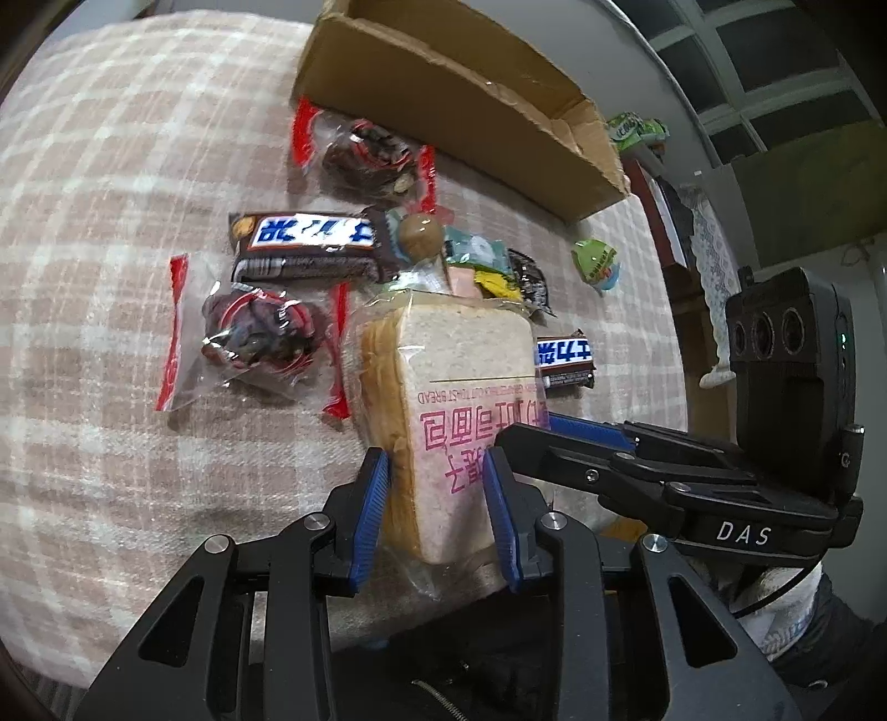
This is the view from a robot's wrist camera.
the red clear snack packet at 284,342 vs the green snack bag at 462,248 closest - The red clear snack packet
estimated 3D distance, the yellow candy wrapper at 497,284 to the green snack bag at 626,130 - 873 mm
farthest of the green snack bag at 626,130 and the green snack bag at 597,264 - The green snack bag at 626,130
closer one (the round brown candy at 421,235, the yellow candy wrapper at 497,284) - The round brown candy
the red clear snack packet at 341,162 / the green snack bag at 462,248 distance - 87 mm
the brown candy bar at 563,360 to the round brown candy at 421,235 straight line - 114 mm
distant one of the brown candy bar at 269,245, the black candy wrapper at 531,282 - The black candy wrapper
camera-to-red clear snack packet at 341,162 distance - 149 mm
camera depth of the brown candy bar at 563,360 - 204 mm
